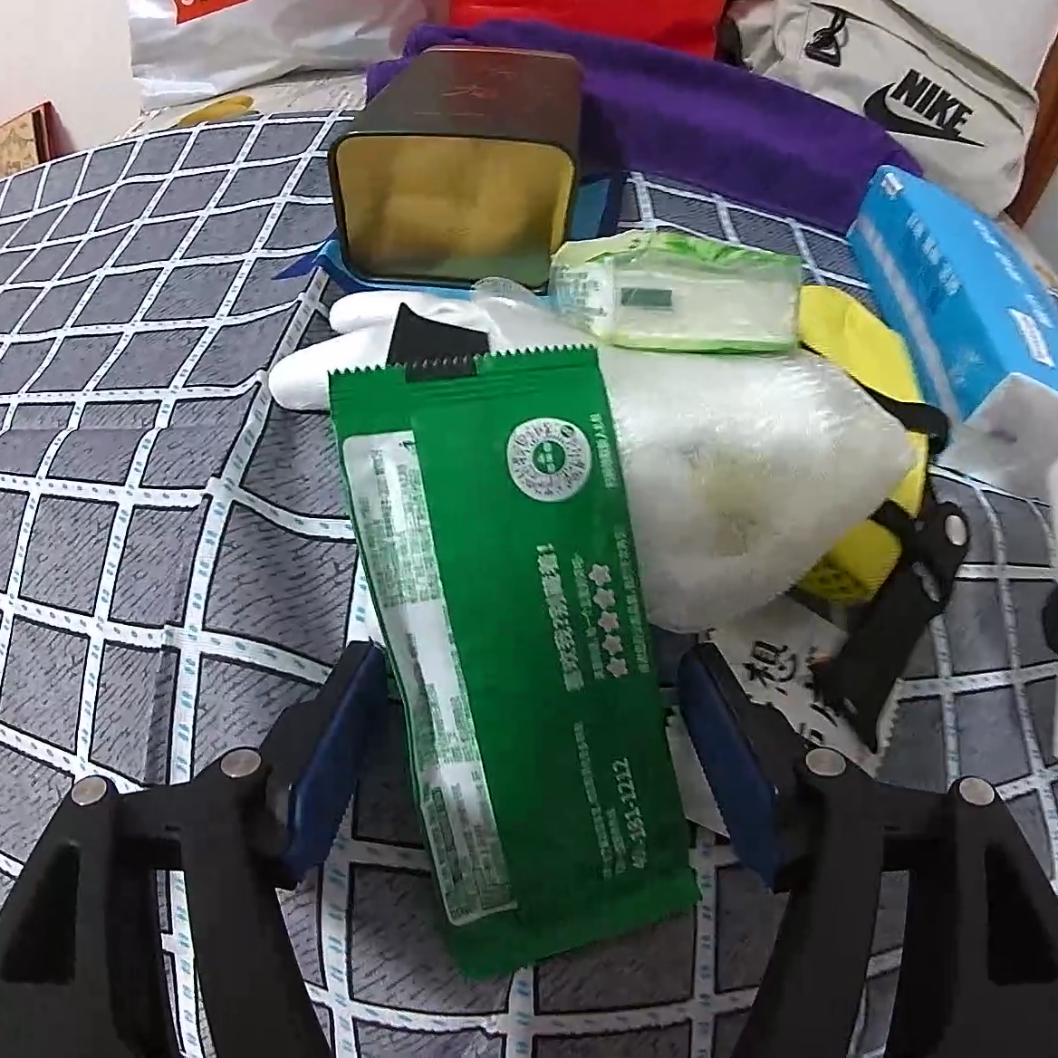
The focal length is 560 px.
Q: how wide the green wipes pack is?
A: around 1.9 inches
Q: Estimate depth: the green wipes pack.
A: around 4.0 inches
